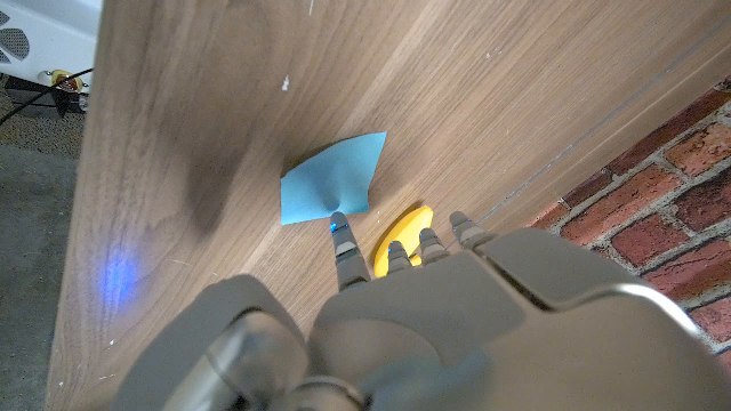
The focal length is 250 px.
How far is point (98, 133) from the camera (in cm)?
11.0
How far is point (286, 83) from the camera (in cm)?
12.9
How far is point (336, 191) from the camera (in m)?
0.206
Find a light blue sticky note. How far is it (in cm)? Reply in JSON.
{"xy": [326, 184], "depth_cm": 19.5}
